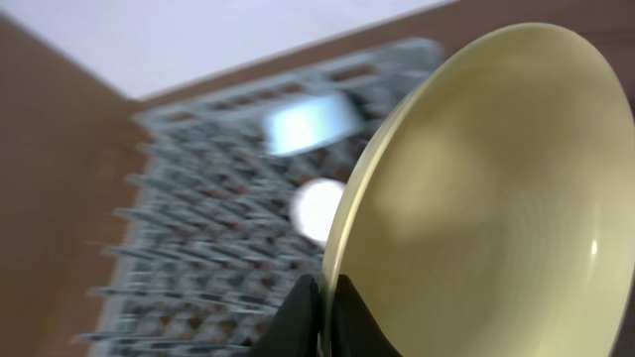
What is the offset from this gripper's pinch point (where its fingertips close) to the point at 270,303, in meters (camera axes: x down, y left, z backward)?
(0.118, 0.059, -0.296)

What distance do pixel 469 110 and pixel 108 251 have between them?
25.81 inches

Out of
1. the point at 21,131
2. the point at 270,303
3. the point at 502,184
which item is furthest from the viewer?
the point at 21,131

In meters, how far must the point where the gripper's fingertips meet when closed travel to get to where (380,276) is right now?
0.035

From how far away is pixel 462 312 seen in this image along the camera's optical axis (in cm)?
14.3

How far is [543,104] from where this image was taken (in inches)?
5.71

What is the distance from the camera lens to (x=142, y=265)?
0.507 m

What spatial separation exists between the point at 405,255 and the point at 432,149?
0.044 meters

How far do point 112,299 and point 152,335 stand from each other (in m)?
0.109

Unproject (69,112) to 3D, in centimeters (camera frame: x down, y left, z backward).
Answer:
(-13.6, 50.8, -64.8)

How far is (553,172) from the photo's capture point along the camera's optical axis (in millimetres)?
158

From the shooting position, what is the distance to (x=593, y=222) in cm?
16.5

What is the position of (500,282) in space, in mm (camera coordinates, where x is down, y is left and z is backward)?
(49, -87, -153)

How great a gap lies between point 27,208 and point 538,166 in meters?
0.750

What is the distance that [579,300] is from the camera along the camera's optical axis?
0.160 m

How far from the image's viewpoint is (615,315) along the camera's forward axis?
0.514 ft

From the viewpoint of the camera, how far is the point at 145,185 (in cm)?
57.8

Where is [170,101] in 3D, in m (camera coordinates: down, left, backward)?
(-0.170, 0.327, -0.701)

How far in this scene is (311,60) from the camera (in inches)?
22.18

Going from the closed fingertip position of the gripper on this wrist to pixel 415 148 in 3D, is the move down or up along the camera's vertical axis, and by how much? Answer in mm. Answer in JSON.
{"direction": "up", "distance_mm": 46}

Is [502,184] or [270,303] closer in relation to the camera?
[502,184]

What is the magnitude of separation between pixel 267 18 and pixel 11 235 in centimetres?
57.0

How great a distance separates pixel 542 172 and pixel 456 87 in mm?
72

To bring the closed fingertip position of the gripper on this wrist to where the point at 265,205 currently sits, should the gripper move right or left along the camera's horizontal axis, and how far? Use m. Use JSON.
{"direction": "left", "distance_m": 0.076}

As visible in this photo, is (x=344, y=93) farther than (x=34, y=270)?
No

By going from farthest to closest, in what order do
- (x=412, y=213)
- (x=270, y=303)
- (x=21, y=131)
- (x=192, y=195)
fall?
(x=21, y=131) → (x=192, y=195) → (x=270, y=303) → (x=412, y=213)

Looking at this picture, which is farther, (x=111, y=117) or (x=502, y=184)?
(x=111, y=117)
